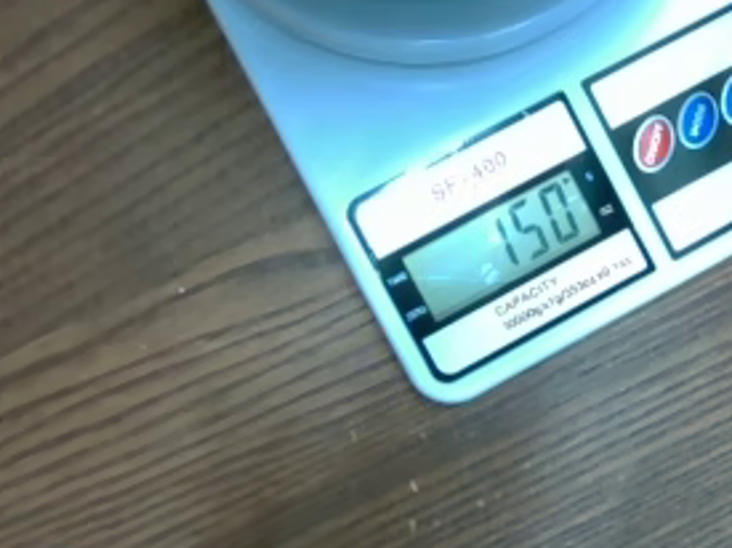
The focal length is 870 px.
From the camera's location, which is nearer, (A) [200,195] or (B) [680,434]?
(B) [680,434]

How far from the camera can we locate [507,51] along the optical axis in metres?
0.233

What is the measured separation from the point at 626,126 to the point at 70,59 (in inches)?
6.43

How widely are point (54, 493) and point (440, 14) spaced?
0.170 meters

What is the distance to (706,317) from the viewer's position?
0.241 m

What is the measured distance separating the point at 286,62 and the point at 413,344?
8.3 centimetres

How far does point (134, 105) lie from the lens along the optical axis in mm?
269

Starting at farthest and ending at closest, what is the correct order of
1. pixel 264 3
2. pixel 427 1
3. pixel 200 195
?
pixel 200 195 → pixel 264 3 → pixel 427 1

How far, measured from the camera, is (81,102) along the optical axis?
271 mm

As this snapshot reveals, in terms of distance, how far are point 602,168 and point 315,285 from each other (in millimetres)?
89

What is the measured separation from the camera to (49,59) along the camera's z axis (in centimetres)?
27.4

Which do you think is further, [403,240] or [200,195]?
[200,195]

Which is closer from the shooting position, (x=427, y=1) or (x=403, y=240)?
(x=427, y=1)

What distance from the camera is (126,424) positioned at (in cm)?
25.9

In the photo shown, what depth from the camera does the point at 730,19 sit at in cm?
22.9

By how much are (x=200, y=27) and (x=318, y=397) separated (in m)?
0.115

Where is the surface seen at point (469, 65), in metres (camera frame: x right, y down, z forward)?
(0.029, -0.057, 0.235)

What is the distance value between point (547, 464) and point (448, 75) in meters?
0.113

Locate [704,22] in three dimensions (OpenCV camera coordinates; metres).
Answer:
(0.094, -0.070, 0.229)

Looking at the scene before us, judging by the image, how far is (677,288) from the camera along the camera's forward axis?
243 millimetres

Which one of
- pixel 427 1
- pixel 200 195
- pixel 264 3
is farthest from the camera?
pixel 200 195

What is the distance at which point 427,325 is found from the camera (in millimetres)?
234

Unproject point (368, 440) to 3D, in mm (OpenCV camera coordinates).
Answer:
(2, 48, 250)
